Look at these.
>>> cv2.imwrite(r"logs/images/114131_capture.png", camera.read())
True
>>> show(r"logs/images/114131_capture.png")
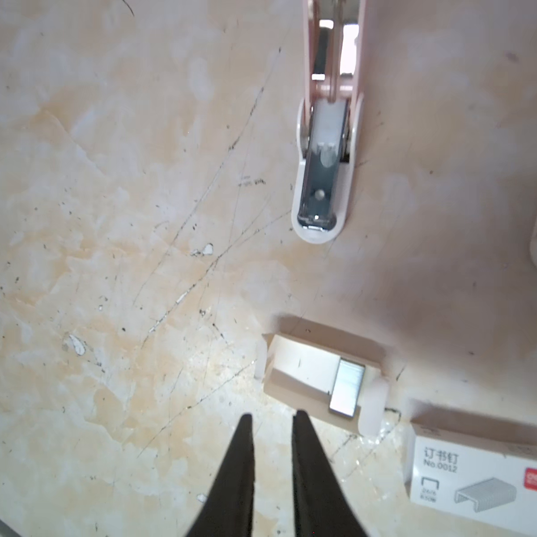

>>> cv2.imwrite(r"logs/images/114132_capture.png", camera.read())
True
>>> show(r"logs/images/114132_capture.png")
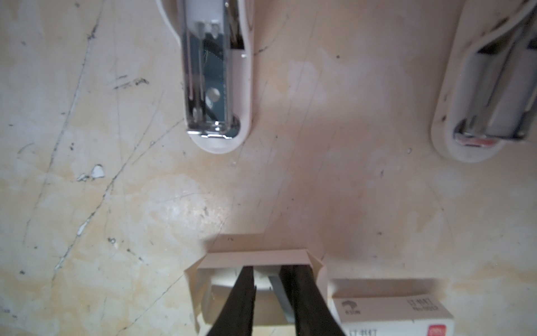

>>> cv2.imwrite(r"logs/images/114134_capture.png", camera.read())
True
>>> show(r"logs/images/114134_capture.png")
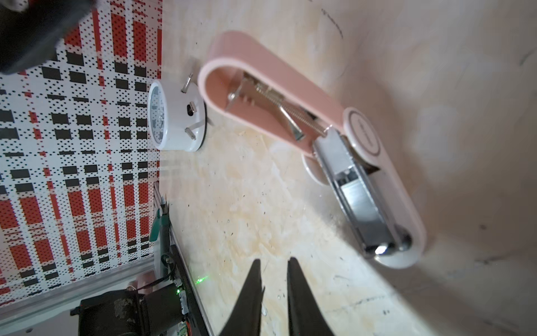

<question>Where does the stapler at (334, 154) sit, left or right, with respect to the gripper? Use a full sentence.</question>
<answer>Relative to the end effector, the stapler at (334, 154) falls on the right.</answer>
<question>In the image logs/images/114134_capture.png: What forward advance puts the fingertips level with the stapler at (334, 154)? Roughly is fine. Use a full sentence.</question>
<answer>The forward distance from the fingertips along the tool axis to the stapler at (334, 154) is 17 millimeters.</answer>
